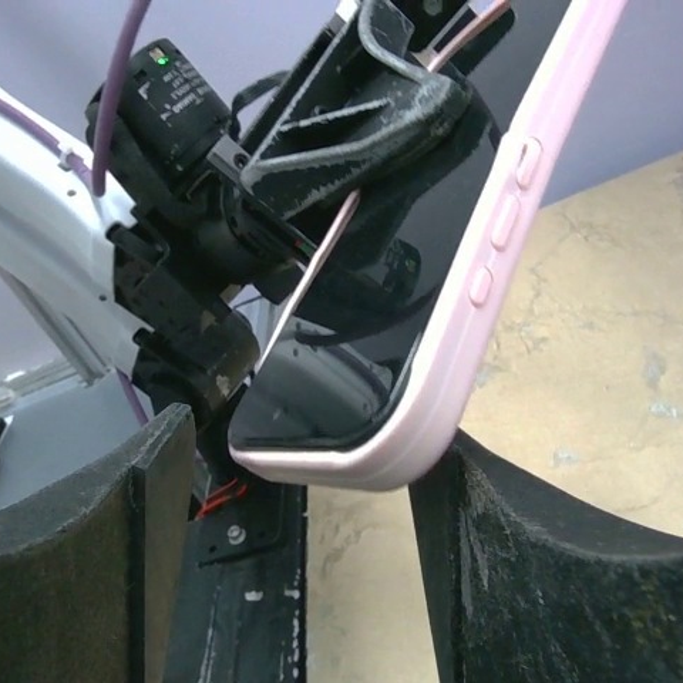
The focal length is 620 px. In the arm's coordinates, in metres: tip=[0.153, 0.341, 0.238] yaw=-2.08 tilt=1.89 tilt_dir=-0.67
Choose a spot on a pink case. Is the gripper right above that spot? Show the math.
Pink case: pixel (397, 456)
Where the gripper would land: (299, 414)
Gap right in the image ≈ 0.025 m
Gap up in the image ≈ -0.045 m
Image right, in the arm's axes = (cos(yaw), sin(yaw)) = (cos(-2.08), sin(-2.08)) = (-0.487, -0.873)
Image up, in the arm's axes = (-sin(yaw), cos(yaw)) = (0.873, -0.487)
Move = gap right × image right + gap up × image up = 0.025 × (-0.487, -0.873) + (-0.045) × (0.873, -0.487) = (-0.051, 0.000) m
Target = tip + move = (0.153, 0.341) + (-0.051, 0.000) = (0.102, 0.341) m
Distance to move = √((-0.051)² + 0.000²) = 0.051 m
Lined up (within 0.02 m)? 0.051 ≥ 0.02, so no
